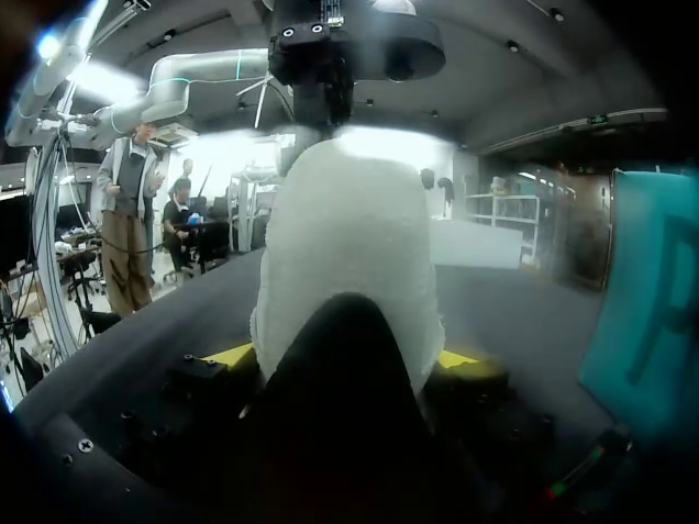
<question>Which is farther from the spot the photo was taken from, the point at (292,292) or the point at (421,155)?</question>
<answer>The point at (421,155)</answer>
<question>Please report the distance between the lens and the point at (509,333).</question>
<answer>0.18 metres</answer>
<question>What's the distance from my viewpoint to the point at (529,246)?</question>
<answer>2.78 metres</answer>
